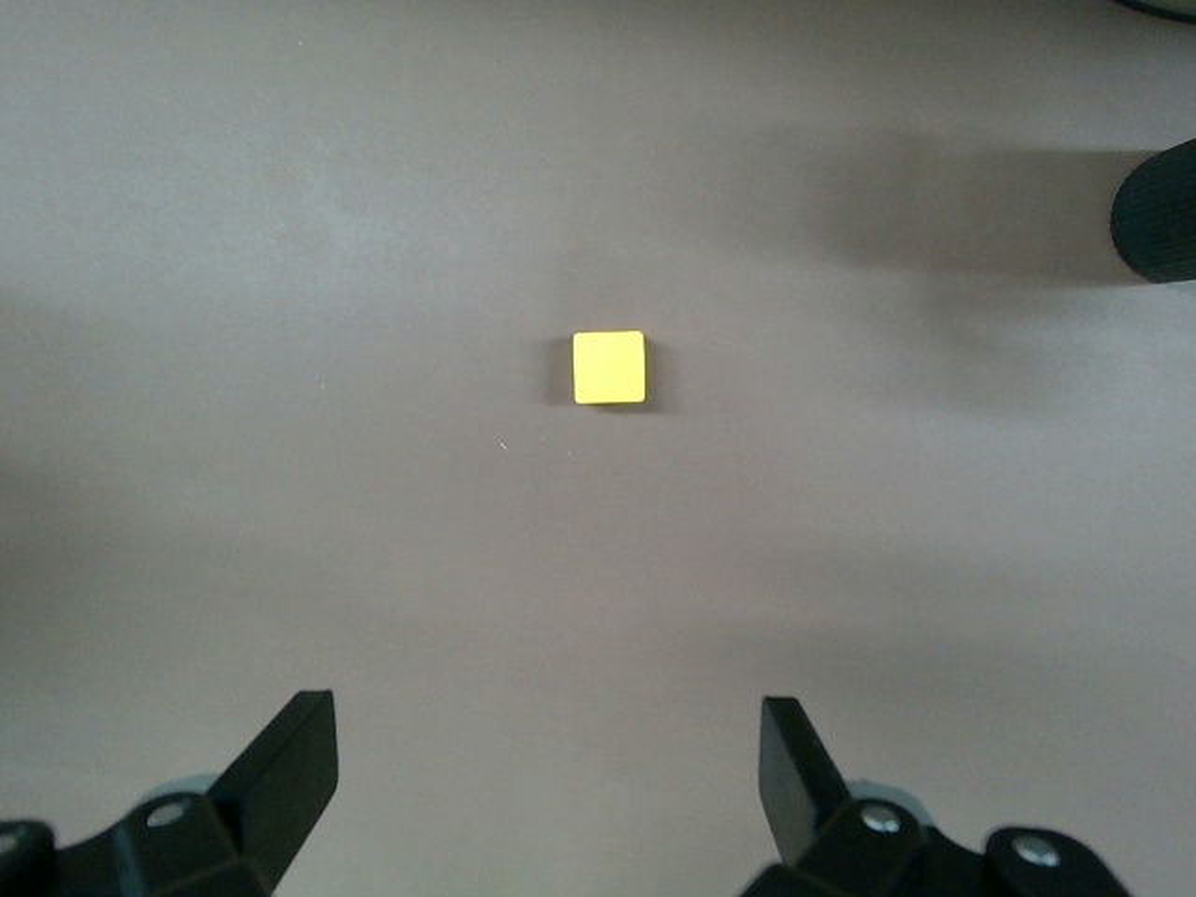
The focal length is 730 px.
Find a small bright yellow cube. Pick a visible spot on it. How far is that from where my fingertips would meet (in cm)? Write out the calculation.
Where the fingertips would meet: pixel (555, 714), depth ≈ 16.4 cm
Small bright yellow cube: pixel (608, 359), depth ≈ 51.0 cm
Ahead = object depth − fingertip depth = 51.0 − 16.4 = 34.6 cm
Right of the fingertips ≈ 1.5 cm
Down from the fingertips ≈ -12.4 cm
Straight-line distance = √(ahead² + right² + down²) = √(34.6² + 1.5² + (-12.4)²) = 36.8 cm
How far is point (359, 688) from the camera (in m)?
0.600
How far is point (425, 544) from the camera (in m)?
0.582
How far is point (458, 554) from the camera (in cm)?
58.2
